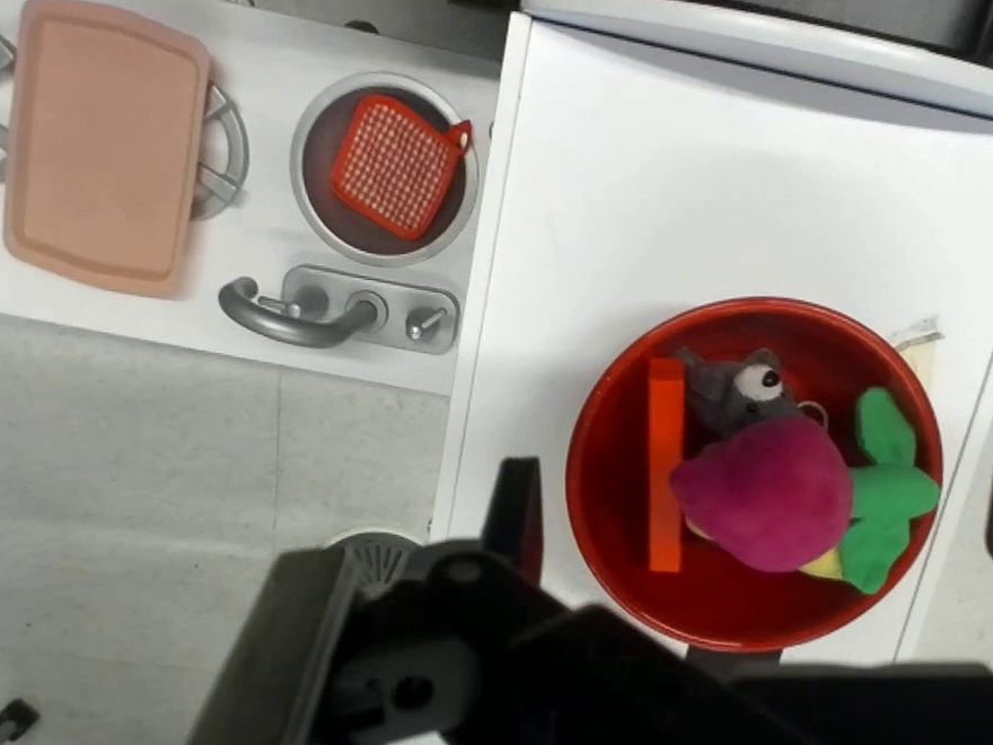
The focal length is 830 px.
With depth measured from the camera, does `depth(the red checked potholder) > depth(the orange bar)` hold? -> Yes
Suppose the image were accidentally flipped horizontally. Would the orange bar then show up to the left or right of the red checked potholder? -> Left
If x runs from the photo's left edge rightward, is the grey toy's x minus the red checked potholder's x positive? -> Yes
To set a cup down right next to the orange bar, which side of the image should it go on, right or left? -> Right
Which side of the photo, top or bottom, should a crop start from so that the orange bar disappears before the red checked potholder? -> Bottom
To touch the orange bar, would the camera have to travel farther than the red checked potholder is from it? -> No
